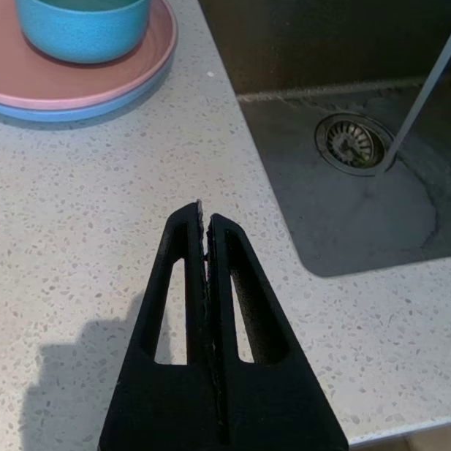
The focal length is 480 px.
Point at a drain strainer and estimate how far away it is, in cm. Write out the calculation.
Location: (352, 137)
Endpoints: (315, 139), (388, 148)
Size in the image = √((388 − 315)² + (148 − 139)²) = 74 px
Actual size ≈ 9.9 cm
Depth = focal length × actual size ÷ size in the image = 480 × 9.9 ÷ 74 = 64.2 cm
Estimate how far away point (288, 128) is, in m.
0.662
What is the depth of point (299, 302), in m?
0.276
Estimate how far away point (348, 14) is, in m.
0.615
